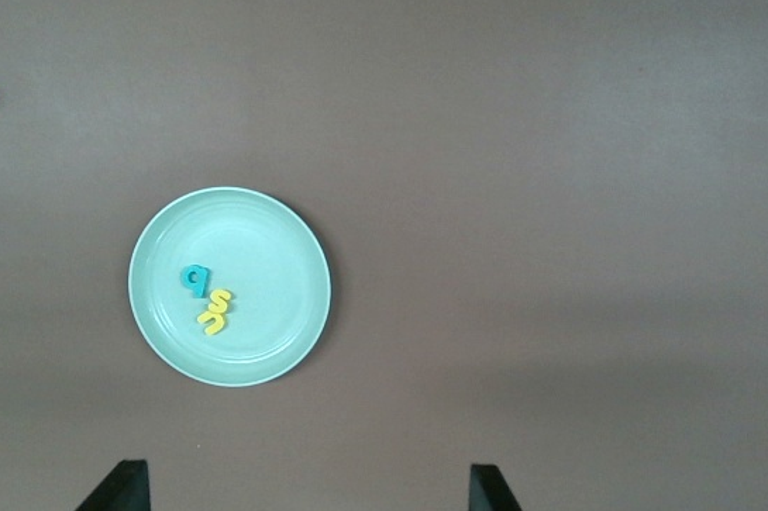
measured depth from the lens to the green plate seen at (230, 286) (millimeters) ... 552
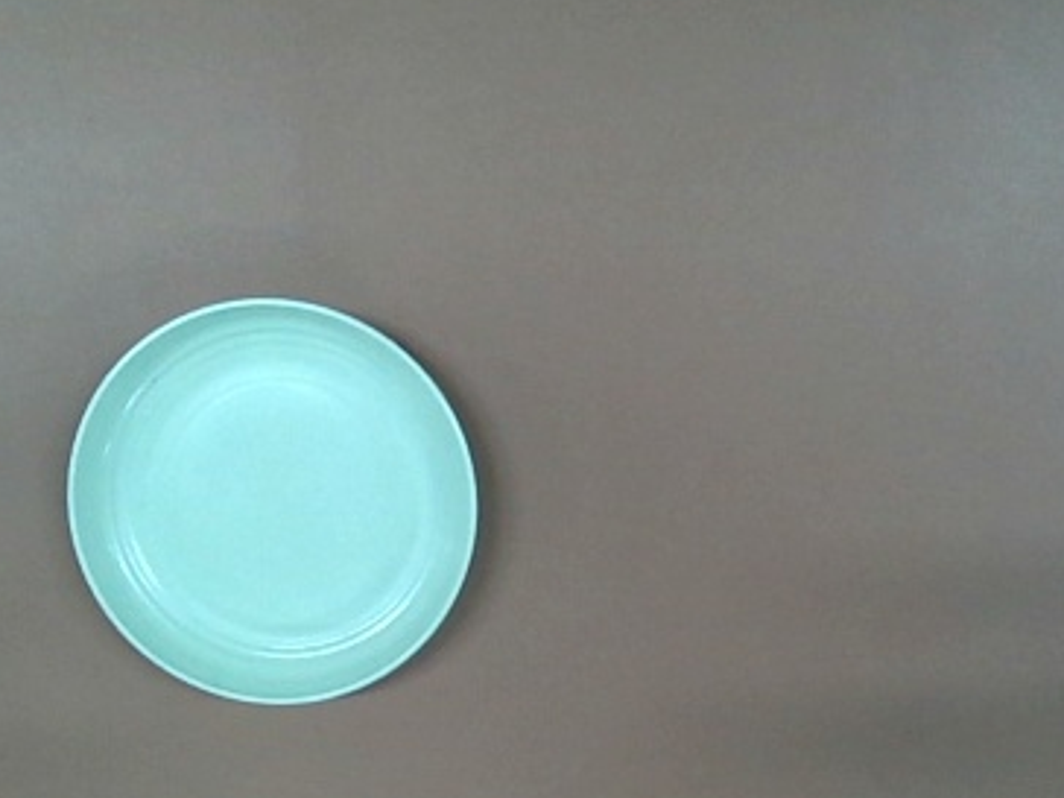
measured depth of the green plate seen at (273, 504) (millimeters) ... 567
